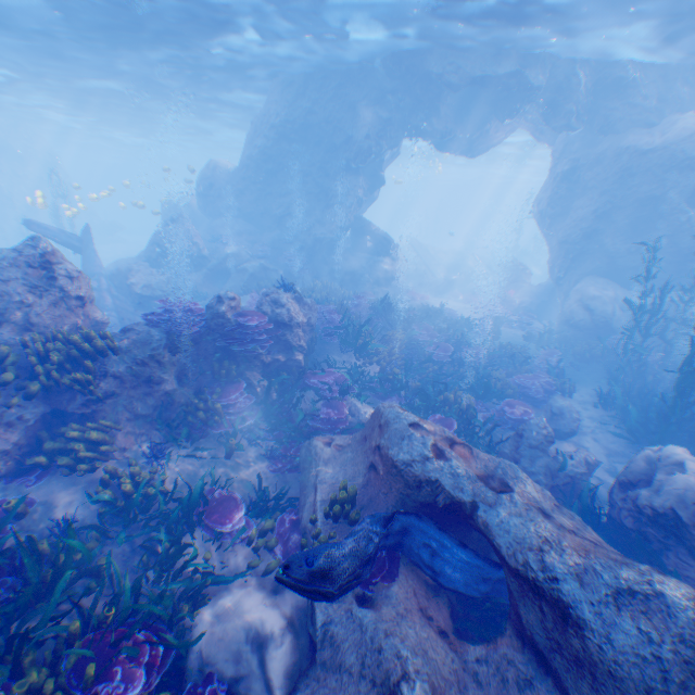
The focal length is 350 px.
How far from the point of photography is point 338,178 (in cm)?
2075

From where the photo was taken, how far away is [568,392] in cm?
1302

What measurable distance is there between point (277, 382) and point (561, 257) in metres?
17.3

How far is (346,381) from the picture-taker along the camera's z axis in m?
10.5

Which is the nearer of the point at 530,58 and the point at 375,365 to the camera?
the point at 375,365

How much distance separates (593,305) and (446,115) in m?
12.5

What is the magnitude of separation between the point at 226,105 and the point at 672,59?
2662 centimetres

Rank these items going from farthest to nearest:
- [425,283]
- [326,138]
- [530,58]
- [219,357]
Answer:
1. [425,283]
2. [326,138]
3. [530,58]
4. [219,357]

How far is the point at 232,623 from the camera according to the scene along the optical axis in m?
4.96

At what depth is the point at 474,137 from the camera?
66.1 feet

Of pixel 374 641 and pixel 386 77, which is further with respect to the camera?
pixel 386 77

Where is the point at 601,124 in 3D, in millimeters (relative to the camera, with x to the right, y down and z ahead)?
(12165, -10706, 16672)

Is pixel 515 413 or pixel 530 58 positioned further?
pixel 530 58

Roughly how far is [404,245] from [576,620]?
35.7m

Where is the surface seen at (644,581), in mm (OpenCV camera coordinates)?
(3445, 2715, 4031)

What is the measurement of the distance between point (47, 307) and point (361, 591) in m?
8.52

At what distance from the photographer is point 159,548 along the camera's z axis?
6.37m

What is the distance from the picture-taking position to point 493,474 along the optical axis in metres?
5.95

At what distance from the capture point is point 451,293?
3072 cm

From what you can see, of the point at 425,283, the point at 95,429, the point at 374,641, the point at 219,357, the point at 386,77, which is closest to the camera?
the point at 374,641

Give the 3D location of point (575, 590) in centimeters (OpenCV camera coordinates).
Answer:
(262, 280, 401)

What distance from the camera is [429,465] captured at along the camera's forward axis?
5871mm

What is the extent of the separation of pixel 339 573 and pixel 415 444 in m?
2.60
